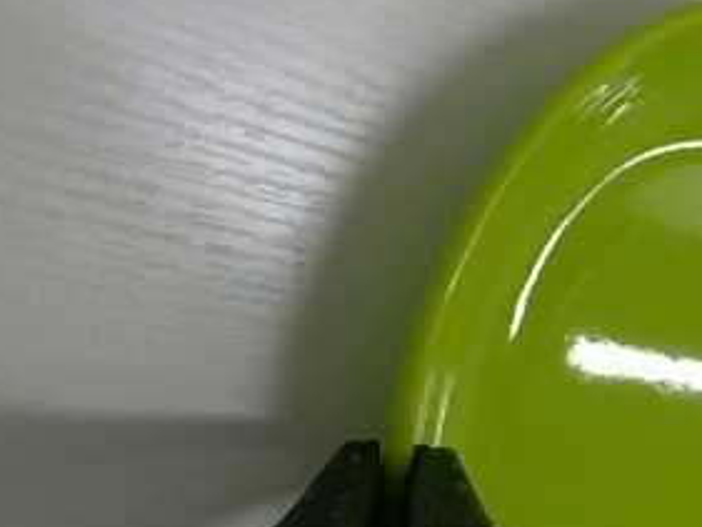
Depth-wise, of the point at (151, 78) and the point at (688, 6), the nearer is the point at (151, 78).
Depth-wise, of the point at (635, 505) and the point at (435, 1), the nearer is the point at (435, 1).
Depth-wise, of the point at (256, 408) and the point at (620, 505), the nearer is the point at (256, 408).
